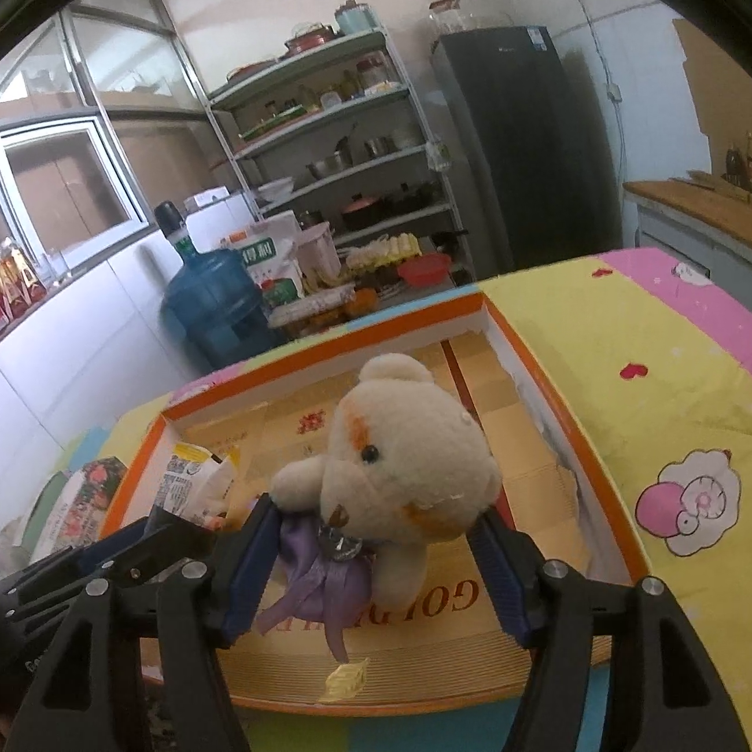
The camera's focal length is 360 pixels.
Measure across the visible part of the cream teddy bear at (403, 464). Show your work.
Real size ≈ 4.9 cm
Opposite edges: (345, 537), (456, 401)
Size in pixels = √((456 − 345)² + (537 − 401)²) = 176 px
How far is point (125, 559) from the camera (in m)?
0.119
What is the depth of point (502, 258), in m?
1.813
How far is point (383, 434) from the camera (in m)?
0.093
